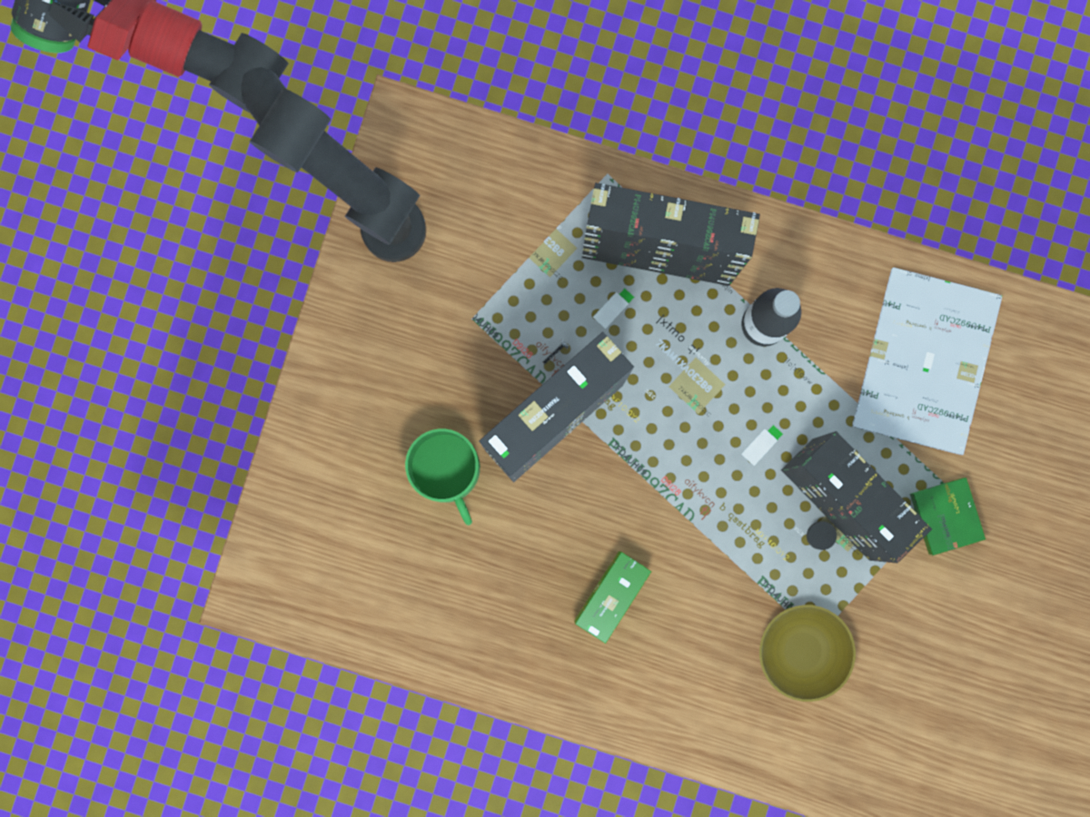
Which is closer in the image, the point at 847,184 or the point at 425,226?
the point at 425,226

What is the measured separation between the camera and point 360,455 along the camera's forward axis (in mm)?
2466

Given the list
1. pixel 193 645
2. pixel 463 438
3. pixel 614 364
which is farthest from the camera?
pixel 193 645

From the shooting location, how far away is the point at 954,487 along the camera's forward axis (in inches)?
96.01

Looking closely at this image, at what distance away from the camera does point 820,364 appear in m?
2.476

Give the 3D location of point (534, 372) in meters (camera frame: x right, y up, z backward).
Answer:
(-0.014, 0.047, -2.473)

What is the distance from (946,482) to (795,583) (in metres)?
0.238

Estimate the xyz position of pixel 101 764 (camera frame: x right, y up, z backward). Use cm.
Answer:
(-76.9, -61.8, -327.8)

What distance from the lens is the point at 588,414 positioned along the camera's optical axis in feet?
7.803

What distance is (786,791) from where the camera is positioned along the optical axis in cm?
244.1

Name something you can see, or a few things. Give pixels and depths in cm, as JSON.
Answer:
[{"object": "bowl", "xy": [807, 653], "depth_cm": 244.7}]

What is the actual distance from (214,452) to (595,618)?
3.776 ft

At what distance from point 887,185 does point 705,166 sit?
12.78 inches

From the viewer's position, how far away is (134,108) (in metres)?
3.350

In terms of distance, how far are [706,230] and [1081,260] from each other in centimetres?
135.8

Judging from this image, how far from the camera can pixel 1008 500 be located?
8.089 ft

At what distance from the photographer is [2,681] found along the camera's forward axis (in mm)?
3286
